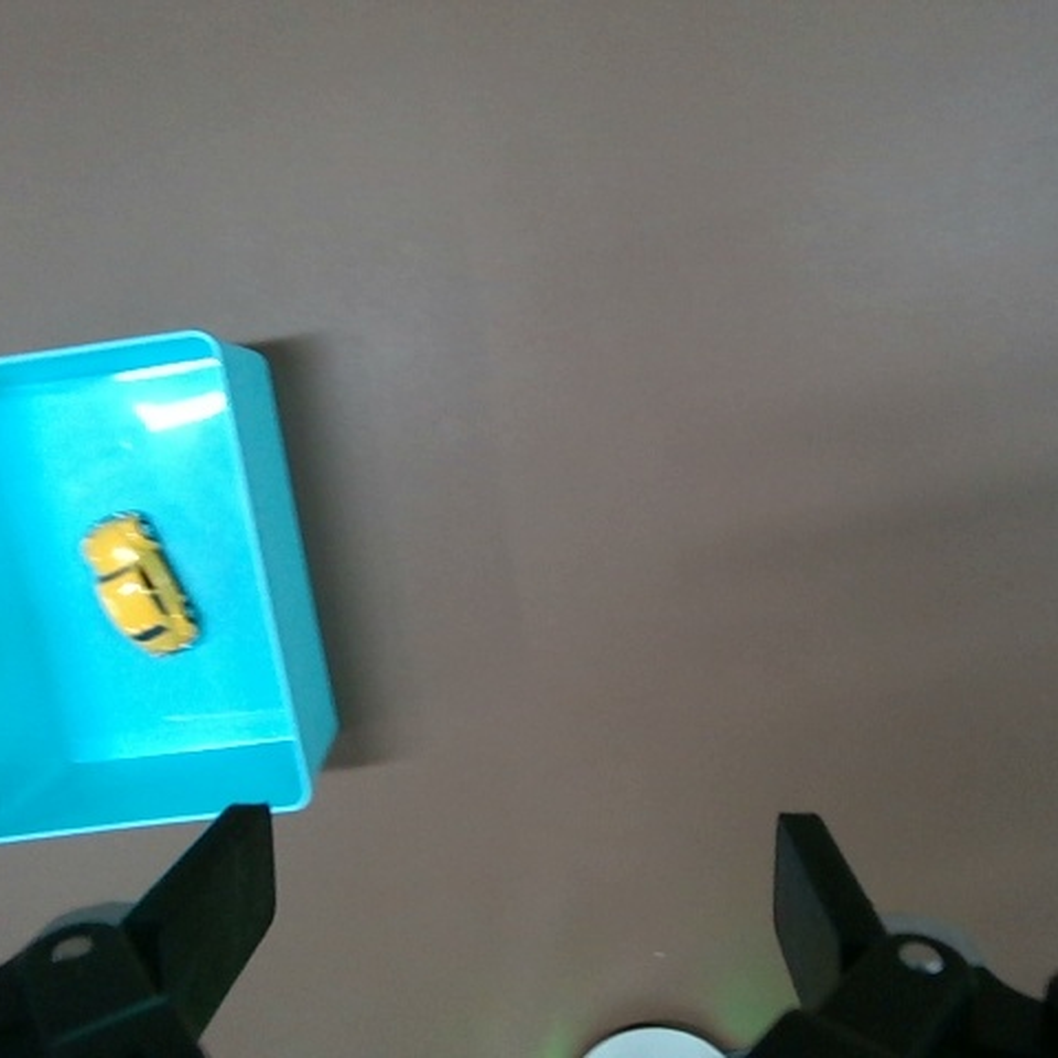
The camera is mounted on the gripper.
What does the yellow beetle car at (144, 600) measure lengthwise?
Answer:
112 mm.
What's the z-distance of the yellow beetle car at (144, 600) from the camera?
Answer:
628 mm.
